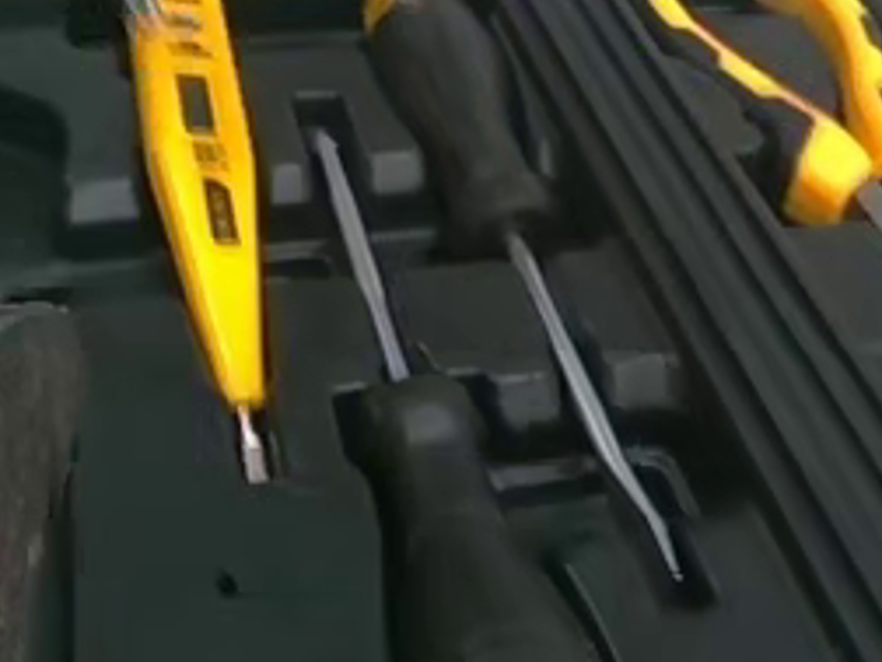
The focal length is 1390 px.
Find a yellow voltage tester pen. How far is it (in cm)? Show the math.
Position in the image: (197, 138)
Edge pixels: (165, 225), (258, 206)
Span in the image = sqrt((258 - 165)^2 + (225 - 206)^2) = 95 px
Real span ≈ 1.6 cm
Distance = focal length * real span / span in the image = 1390 * 1.6 / 95 = 23.4 cm
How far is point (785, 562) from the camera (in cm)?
18.9
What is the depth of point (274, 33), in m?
0.300
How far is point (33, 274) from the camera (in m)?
0.239
